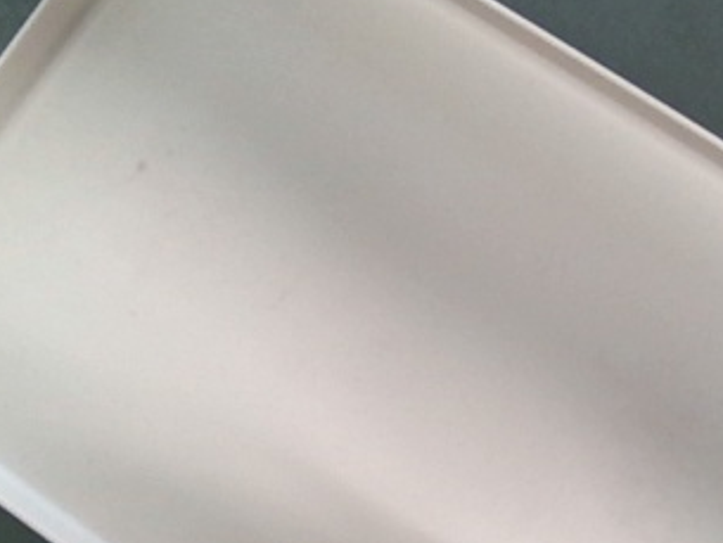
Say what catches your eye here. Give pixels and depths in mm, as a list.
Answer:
- tray (368,271): 362 mm

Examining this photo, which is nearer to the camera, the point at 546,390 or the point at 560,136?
the point at 546,390

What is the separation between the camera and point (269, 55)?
0.389 m

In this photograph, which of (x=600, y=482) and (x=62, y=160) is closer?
(x=600, y=482)

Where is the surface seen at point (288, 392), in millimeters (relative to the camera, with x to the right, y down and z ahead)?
(-28, 47, 355)

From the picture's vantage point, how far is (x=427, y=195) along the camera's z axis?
0.366 meters

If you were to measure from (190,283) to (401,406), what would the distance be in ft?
0.317

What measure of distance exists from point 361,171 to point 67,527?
17.8 cm

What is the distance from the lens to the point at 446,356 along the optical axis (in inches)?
13.77

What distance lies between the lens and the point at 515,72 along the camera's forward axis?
14.66 inches

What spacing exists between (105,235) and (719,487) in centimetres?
25.8

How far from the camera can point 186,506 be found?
350 millimetres

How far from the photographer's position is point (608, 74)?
1.182ft

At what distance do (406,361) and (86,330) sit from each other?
126mm

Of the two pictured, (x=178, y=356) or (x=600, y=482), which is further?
(x=178, y=356)

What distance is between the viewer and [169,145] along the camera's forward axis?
0.386 meters

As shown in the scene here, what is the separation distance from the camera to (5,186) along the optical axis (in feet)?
1.284

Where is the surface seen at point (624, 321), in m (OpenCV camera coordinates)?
(0.101, 0.019, 0.343)
